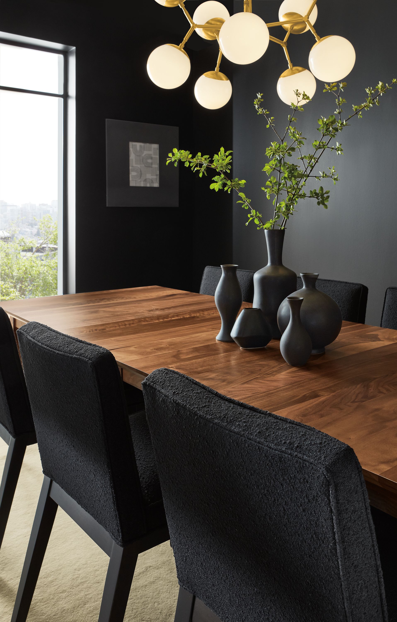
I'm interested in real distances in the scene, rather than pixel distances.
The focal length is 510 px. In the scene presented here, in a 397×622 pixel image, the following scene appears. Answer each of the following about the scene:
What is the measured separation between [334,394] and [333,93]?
3286mm

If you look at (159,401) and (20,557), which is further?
(20,557)

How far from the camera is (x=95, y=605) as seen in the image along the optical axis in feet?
5.27

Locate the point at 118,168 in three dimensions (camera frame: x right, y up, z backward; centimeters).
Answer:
(-73, 130, -466)

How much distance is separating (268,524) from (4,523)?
142cm

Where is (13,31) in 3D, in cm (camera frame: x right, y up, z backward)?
(-145, 219, -400)

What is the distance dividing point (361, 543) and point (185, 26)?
17.3 feet

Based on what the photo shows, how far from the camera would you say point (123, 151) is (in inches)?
184

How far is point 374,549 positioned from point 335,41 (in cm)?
184

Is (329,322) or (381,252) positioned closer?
(329,322)

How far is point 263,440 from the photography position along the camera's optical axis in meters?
0.61

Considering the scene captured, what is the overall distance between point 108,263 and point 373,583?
4322mm

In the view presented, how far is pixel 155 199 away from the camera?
16.2ft

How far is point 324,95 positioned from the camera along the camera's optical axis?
3.84 metres

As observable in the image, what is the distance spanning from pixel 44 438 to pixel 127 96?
13.3ft

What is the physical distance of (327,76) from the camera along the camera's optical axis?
1956 mm

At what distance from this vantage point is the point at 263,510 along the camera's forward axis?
0.65 m

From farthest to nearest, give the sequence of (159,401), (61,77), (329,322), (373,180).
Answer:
(61,77), (373,180), (329,322), (159,401)

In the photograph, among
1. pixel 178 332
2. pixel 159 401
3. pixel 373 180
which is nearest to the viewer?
pixel 159 401

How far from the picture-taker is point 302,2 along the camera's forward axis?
6.99 feet

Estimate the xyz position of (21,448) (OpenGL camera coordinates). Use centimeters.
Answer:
(-60, -46, -173)

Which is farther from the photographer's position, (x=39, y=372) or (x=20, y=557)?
(x=20, y=557)

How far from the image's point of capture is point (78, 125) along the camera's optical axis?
442 centimetres
